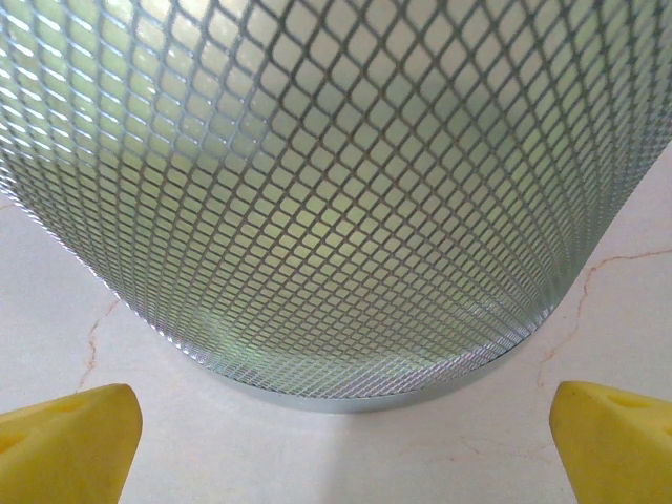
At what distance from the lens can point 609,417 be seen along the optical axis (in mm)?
74

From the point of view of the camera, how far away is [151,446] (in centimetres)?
14.9

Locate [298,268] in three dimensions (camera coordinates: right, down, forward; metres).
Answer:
(-0.007, 0.003, 0.082)

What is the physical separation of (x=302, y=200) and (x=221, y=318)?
0.049m

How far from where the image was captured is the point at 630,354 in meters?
0.153

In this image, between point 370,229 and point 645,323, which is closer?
point 370,229

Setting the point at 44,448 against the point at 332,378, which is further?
the point at 332,378

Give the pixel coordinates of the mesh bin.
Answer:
[316,189]

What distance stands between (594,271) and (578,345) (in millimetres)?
39

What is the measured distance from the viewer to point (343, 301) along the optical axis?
0.091 m

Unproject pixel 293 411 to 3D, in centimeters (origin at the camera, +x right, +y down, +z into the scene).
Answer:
(-1.6, 5.9, 15.3)

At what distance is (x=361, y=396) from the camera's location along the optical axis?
0.135 m

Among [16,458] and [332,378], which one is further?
[332,378]

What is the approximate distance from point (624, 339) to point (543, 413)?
47 mm

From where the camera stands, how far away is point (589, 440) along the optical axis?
0.262ft

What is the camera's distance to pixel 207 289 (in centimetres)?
9.3

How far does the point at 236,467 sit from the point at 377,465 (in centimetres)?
4.9

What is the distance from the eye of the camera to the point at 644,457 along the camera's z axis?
0.216 ft
